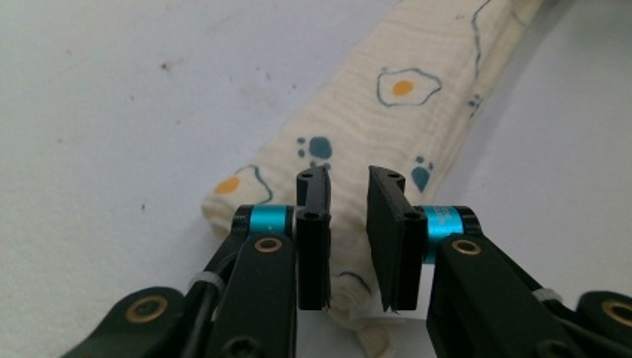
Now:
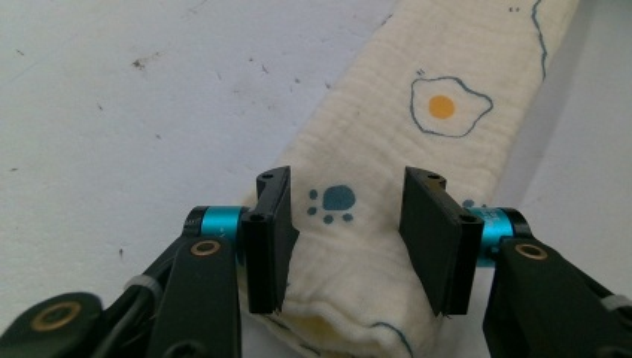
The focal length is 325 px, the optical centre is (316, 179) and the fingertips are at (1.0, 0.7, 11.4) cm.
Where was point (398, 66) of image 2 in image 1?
[367, 67]
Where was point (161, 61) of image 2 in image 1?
[184, 66]
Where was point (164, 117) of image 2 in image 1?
[184, 107]
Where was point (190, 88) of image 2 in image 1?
[206, 87]
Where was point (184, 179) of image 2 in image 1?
[197, 155]
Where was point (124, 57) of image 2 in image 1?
[153, 61]
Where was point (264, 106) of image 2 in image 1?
[266, 104]
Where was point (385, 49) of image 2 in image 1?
[358, 57]
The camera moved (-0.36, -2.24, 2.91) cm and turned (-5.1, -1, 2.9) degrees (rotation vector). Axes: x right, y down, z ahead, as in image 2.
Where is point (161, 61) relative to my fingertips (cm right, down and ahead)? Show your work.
Match in image 1: (184, 66)
Lens distortion: small
With the camera's turn undone = (184, 66) rotated by (5.1, 1, -2.9) degrees = (180, 40)
Shift in y = 40 - 61 = -21 px
Pixels from centre = 40 - 179 = -139 px
Depth = (focal length × move down - pixels from centre × move ahead) / shift = (325 × (-2.24) - (-139) × 2.91) / (-21) = (-728 - (-404.49)) / (-21) = -323.51 / (-21) = 15.4 cm
Right of the camera = (x - centre x) × depth / focal length = (161 - 316) × 15.4 / 325 = -7.3 cm
Down from the camera = (y - centre y) × depth / focal length = (61 - 179) × 15.4 / 325 = -5.6 cm
Offset = (right, down, depth) - fingertips = (-7.3, -5.6, 15.4) - (1.0, 0.7, 11.4) = (-8.3, -6.3, 4.0) cm
Is that point where the fingertips would close? no
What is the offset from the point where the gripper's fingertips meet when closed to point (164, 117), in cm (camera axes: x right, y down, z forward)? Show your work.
Match in image 1: (184, 107)
Lens distortion: small
With the camera's turn undone = (184, 107) rotated by (5.1, 1, -2.9) degrees = (183, 83)
Shift in y = 83 - 117 = -34 px
Pixels from centre = 83 - 179 = -96 px
Depth = (focal length × move down - pixels from centre × move ahead) / shift = (325 × (-2.24) - (-96) × 2.91) / (-34) = (-728 - (-279.36)) / (-34) = -448.64 / (-34) = 13.2 cm
Right of the camera = (x - centre x) × depth / focal length = (164 - 316) × 13.2 / 325 = -6.2 cm
Down from the camera = (y - centre y) × depth / focal length = (117 - 179) × 13.2 / 325 = -2.5 cm
Offset = (right, down, depth) - fingertips = (-6.2, -2.5, 13.2) - (1.0, 0.7, 11.4) = (-7.2, -3.2, 1.8) cm
Is that point where the fingertips would close? no
